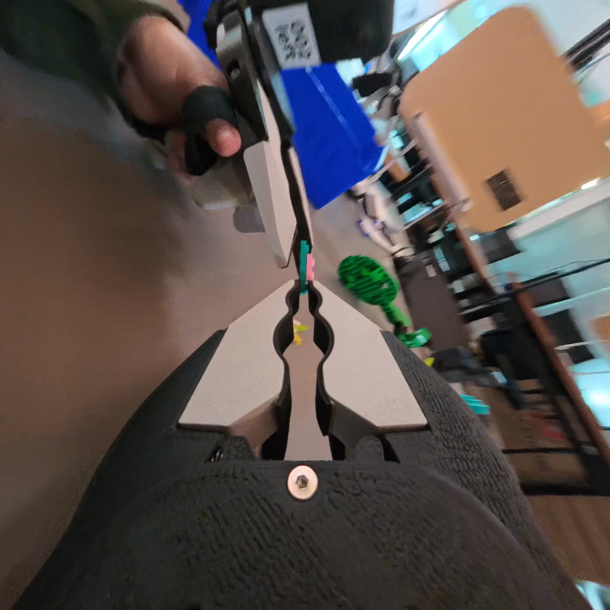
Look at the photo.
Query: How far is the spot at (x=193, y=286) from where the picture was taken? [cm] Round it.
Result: 20 centimeters.
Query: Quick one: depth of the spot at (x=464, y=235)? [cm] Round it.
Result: 164 centimeters.
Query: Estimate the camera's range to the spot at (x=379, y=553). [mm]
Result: 41 millimeters.
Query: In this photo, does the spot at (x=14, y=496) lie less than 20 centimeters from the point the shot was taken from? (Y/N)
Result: Y.
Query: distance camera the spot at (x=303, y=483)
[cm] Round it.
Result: 5 centimeters.
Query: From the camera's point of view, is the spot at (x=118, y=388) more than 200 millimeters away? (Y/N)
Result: N.
